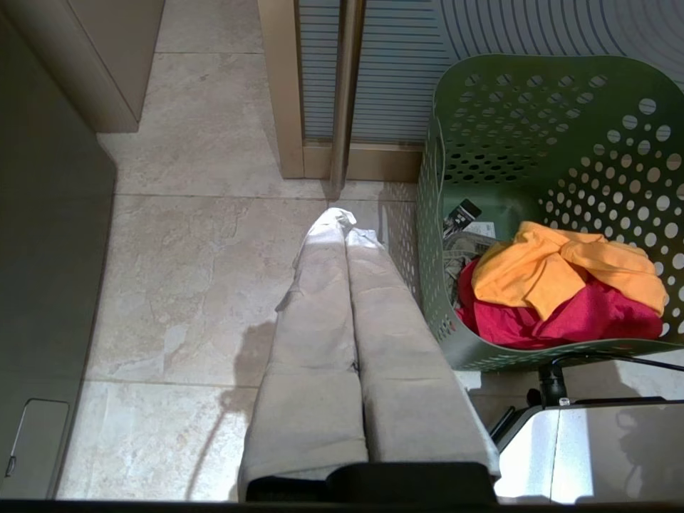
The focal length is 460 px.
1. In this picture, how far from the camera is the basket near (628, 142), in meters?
0.642
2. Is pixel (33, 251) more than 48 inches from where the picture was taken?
no
